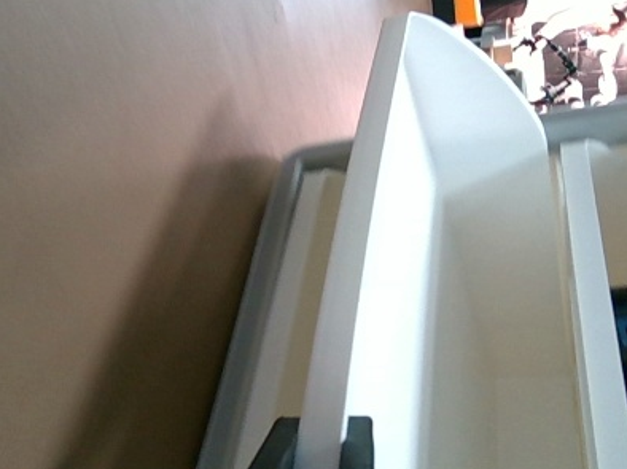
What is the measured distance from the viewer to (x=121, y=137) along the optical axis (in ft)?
0.698

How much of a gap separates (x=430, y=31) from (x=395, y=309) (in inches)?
4.66

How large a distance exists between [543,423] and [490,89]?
0.168m

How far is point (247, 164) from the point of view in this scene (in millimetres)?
301

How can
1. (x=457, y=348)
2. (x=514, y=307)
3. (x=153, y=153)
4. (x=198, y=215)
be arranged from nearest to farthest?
(x=153, y=153)
(x=198, y=215)
(x=457, y=348)
(x=514, y=307)

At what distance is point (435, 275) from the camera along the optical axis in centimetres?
29.2

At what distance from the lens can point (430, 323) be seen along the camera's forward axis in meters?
0.276

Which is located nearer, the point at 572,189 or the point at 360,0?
the point at 572,189

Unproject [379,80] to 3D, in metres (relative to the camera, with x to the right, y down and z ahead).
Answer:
(0.025, -0.058, 0.231)

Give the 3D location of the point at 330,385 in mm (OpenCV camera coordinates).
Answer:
(4, 38, 155)

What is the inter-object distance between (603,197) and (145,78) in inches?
8.96

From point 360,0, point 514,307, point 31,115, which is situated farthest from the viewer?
point 360,0

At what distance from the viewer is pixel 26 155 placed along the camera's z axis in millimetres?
175

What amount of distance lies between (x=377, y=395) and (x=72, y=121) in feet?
0.442

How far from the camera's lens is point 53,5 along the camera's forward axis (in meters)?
0.187

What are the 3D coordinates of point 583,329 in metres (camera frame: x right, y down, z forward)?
(0.105, 0.037, 0.233)

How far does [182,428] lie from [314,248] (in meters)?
0.100

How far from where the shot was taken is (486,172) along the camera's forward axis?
302 millimetres

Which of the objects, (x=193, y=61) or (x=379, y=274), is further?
(x=193, y=61)

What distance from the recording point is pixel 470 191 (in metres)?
0.308

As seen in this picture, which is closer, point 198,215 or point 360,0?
point 198,215

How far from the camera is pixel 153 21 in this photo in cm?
23.4

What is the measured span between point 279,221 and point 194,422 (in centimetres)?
10.4
